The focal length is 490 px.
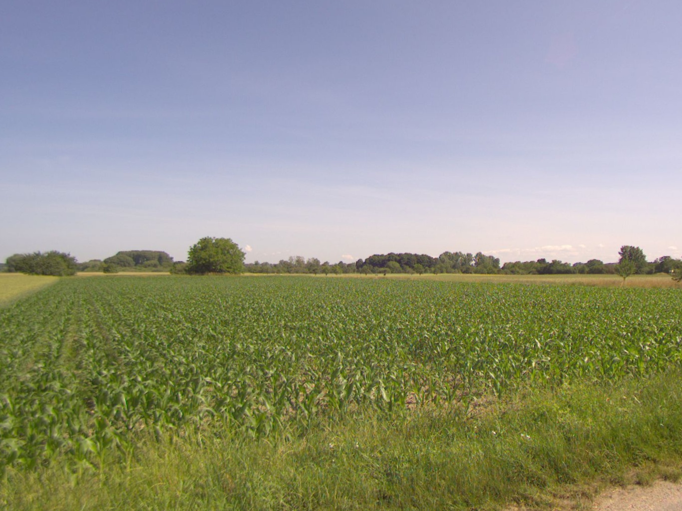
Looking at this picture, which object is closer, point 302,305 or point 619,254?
point 302,305

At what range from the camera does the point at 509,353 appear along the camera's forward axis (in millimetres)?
9885

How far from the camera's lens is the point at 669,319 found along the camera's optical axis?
51.7 ft

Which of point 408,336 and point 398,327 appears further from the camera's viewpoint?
point 398,327

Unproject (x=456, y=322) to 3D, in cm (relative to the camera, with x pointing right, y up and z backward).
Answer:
(402, -224, -1679)

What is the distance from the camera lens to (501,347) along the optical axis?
35.7 ft

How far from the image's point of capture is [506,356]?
9.56 m

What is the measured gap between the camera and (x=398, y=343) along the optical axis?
39.7 feet

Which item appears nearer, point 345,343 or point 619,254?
point 345,343

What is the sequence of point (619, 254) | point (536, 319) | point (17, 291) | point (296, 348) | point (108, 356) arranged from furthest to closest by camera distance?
point (619, 254) → point (17, 291) → point (536, 319) → point (108, 356) → point (296, 348)

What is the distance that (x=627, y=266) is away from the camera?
63.9m

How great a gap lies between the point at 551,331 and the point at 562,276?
59.9 meters

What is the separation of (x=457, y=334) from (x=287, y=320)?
708 cm

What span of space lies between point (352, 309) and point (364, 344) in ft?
33.6

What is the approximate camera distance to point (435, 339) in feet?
39.8

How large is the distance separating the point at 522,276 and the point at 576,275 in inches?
361

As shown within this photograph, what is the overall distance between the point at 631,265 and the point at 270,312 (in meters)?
59.7

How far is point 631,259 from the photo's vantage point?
6446 centimetres

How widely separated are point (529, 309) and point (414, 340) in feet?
38.2

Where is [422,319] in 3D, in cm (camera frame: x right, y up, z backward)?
(278, -208, -1656)

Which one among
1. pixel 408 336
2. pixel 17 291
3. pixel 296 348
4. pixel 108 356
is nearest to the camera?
pixel 408 336

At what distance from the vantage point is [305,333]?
14250 mm

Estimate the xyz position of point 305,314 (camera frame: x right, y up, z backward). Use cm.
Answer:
(-147, -239, -2104)
